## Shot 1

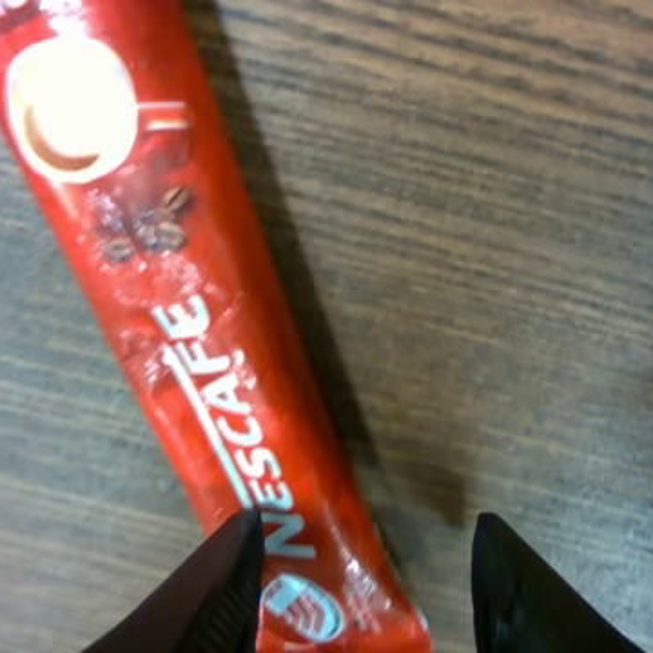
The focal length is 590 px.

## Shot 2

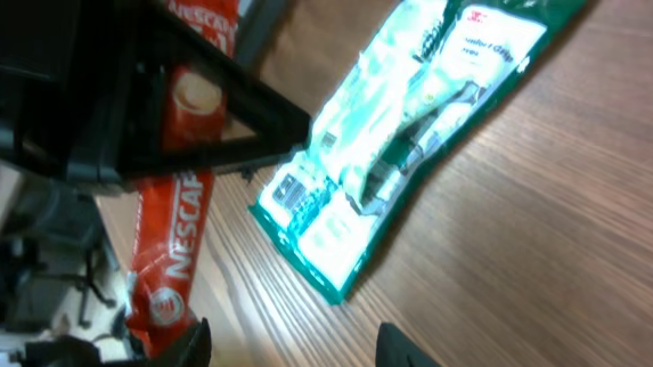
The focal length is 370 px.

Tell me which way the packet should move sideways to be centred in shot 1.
right
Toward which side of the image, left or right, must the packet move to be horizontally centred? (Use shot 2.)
left
